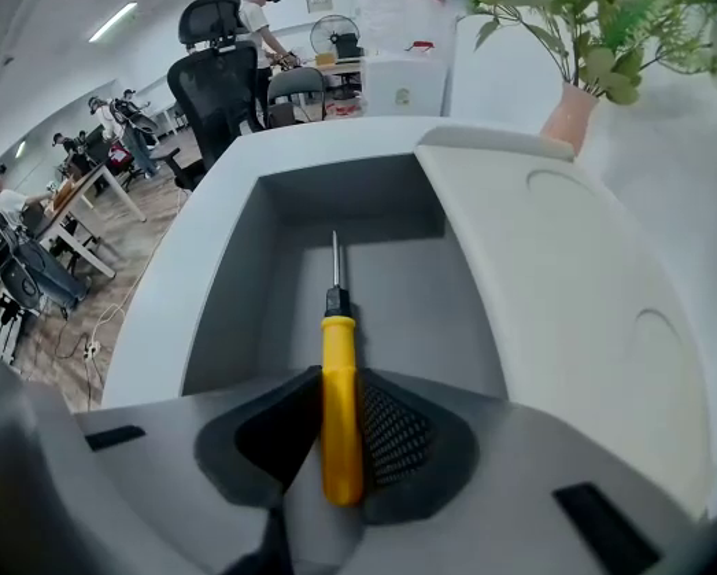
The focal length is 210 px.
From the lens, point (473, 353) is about 4.6 in away.
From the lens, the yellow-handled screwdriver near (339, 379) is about 4.2 in away.
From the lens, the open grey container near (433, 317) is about 5.1 in away.
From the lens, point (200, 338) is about 3.1 in away.
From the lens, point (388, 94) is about 22.2 in away.
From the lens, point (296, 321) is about 5.3 in away.
